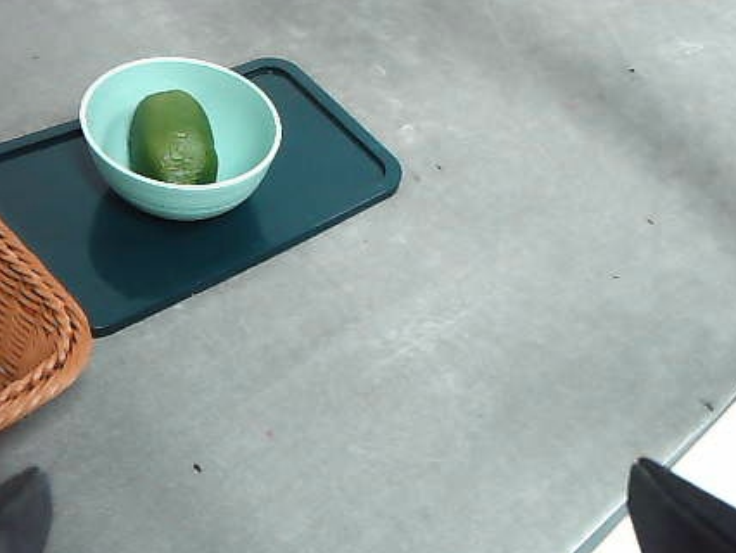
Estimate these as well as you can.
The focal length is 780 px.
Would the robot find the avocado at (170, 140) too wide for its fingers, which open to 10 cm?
No.
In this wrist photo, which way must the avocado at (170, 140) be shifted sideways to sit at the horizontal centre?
Right.
